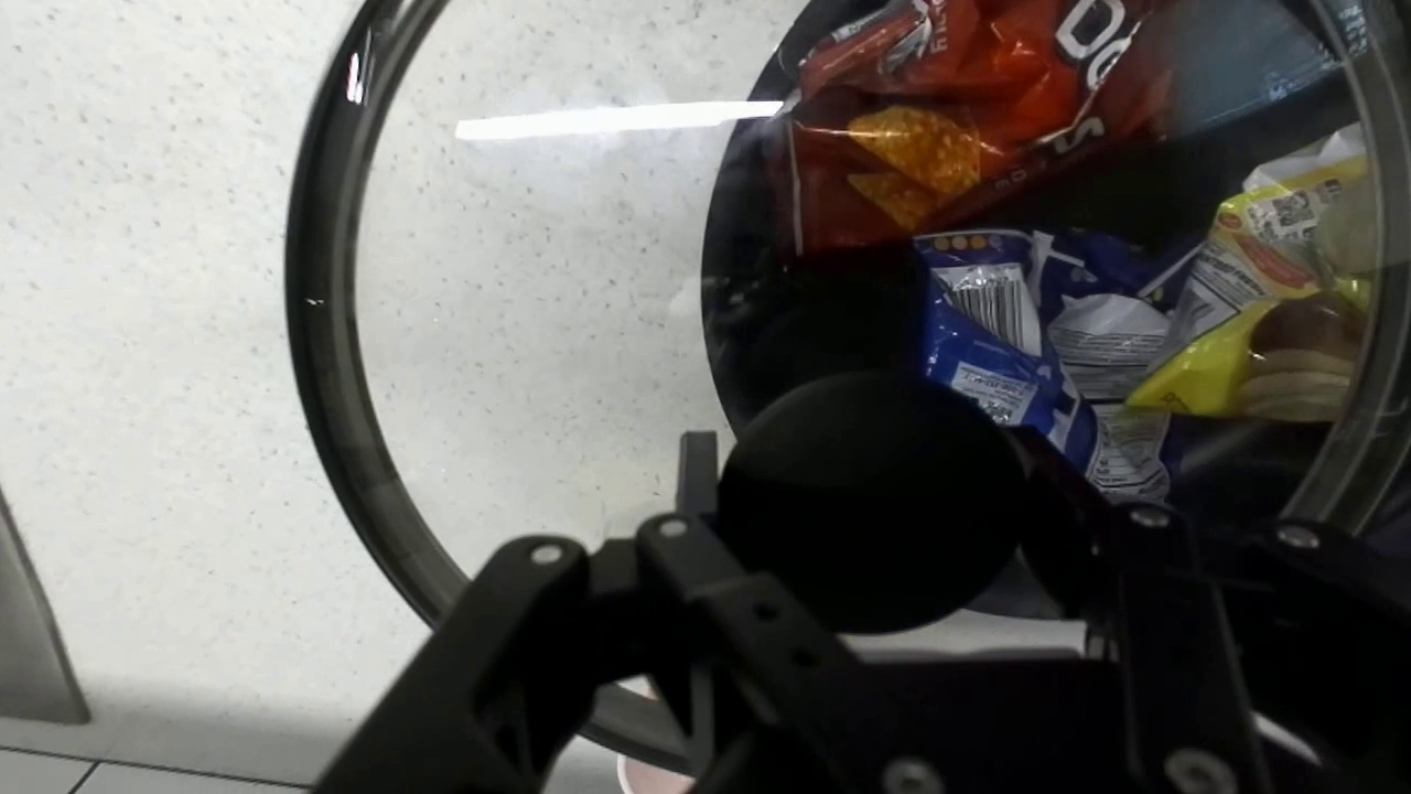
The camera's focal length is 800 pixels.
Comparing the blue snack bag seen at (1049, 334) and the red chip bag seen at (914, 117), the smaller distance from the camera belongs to the red chip bag.
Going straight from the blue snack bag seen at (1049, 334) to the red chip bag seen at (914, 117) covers 10.4 cm.
